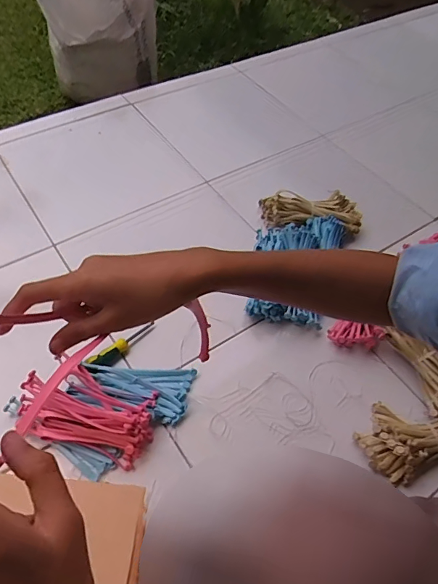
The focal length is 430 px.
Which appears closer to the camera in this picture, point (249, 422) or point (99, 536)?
point (99, 536)

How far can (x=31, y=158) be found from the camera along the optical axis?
1139 mm

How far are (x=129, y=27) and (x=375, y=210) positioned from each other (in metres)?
0.954

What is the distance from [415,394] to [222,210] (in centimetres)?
54.6

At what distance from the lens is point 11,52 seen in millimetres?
1782

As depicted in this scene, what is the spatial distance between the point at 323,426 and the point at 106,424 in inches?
13.71

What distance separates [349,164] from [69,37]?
92.1 cm

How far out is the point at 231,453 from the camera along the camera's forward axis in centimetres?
68.5

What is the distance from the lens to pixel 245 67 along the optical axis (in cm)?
130.0

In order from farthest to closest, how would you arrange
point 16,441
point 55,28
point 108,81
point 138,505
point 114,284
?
1. point 108,81
2. point 55,28
3. point 138,505
4. point 114,284
5. point 16,441

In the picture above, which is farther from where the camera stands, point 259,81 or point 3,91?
point 3,91

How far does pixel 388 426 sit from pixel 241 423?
0.765 feet

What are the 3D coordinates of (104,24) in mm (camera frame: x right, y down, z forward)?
(-340, -797, 1286)

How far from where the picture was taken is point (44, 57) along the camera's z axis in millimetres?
1732

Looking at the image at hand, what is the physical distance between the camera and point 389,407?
73.6 cm

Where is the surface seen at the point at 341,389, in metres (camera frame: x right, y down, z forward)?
(0.213, 0.170, 0.754)

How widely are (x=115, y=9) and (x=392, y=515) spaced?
1432 mm

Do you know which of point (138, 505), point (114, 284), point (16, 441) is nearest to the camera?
point (16, 441)

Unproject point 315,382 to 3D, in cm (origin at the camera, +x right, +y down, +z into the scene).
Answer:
(17.0, 16.0, 75.7)

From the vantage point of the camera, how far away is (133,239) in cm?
96.9

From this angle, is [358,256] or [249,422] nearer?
[358,256]

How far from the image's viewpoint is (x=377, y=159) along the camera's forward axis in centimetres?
122.8

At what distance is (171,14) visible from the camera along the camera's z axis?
1.765 metres
